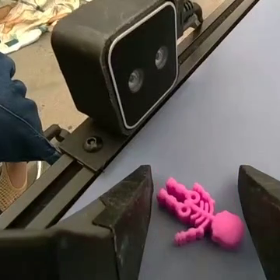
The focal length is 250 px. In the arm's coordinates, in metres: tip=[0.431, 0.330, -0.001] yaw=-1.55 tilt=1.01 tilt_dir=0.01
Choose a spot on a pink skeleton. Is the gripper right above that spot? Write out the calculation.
Pink skeleton: at (199, 215)
Where the gripper would land: (195, 184)
Gap right in the picture ≈ 0.000 m
Gap up in the picture ≈ -0.017 m
Picture right, in the arm's axes = (cos(yaw), sin(yaw)) = (cos(-1.55), sin(-1.55)) = (0.021, -1.000)
Picture up, in the arm's axes = (-sin(yaw), cos(yaw)) = (1.000, 0.021)
Move = gap right × picture right + gap up × picture up = 0.000 × (0.021, -1.000) + (-0.017) × (1.000, 0.021) = (-0.017, 0.000) m
New position = tip + move = (0.431, 0.330) + (-0.017, 0.000) = (0.414, 0.330) m
Distance to move = √((-0.017)² + 0.000²) = 0.017 m
Lined up (within 0.02 m)? 0.017 < 0.02, so yes
